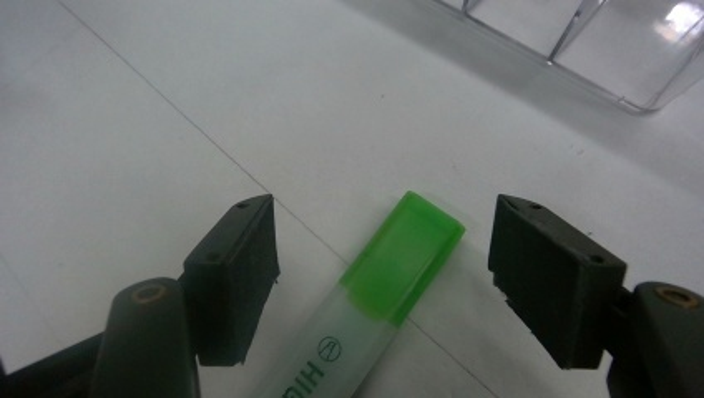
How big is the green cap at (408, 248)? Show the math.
Physical span ~ 4.0 cm
Endpoints: (364, 310), (437, 208)
Span in pixels = sqrt((437 - 364)**2 + (310 - 208)**2) = 125 px
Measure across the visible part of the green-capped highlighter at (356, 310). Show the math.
Physical span ~ 2.3 cm
Endpoints: (332, 291), (392, 338)
Span in pixels = sqrt((392 - 332)**2 + (338 - 291)**2) = 76 px
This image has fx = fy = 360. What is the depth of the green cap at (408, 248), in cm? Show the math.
Distance = focal length * physical span / span in pixels = 360 * 4.0 / 125 = 11.5 cm
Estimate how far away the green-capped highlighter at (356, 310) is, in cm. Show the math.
Distance = focal length * physical span / span in pixels = 360 * 2.3 / 76 = 10.9 cm
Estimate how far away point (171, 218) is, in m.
0.14
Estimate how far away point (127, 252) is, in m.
0.14
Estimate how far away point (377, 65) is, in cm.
15.3
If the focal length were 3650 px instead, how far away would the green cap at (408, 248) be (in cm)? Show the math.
Distance = focal length * physical span / span in pixels = 3650 * 4.0 / 125 = 116.8 cm
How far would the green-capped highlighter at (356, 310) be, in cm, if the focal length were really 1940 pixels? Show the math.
Distance = focal length * physical span / span in pixels = 1940 * 2.3 / 76 = 58.7 cm
